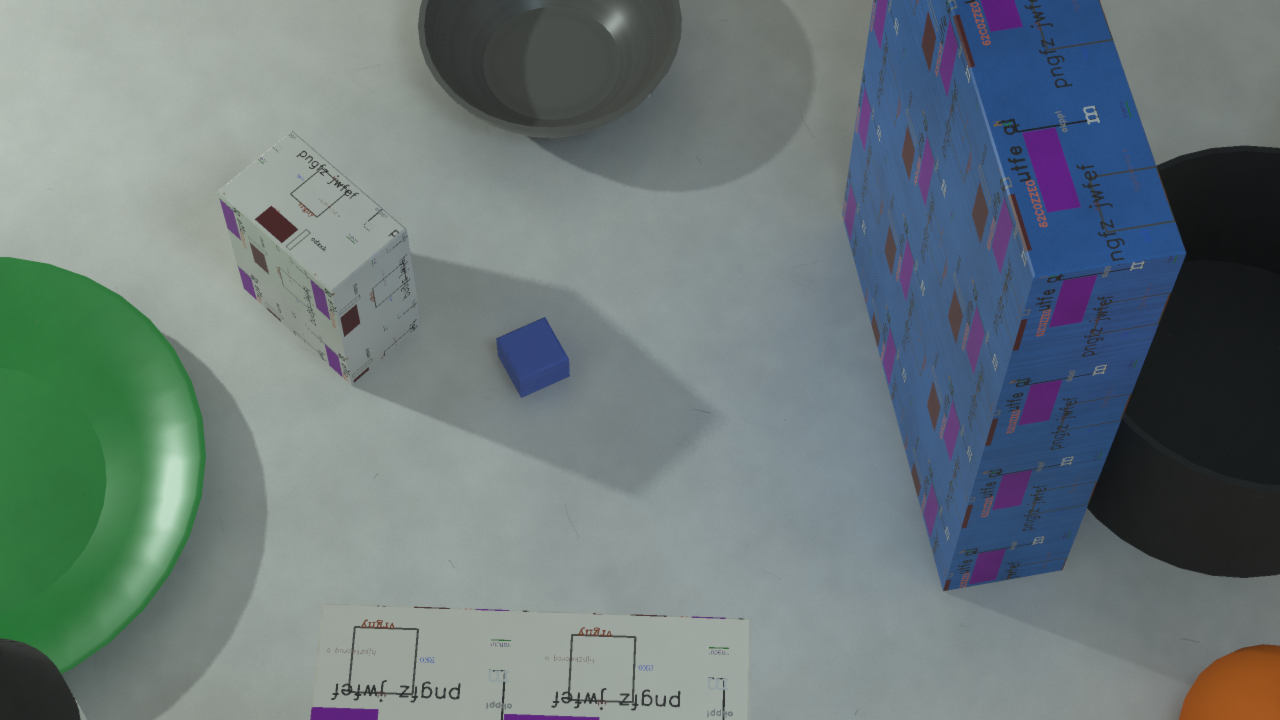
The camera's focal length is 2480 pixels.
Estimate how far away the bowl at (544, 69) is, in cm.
118.8
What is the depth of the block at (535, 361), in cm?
112.4
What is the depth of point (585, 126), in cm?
117.3
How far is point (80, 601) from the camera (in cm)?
108.7
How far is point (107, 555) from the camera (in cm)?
110.0
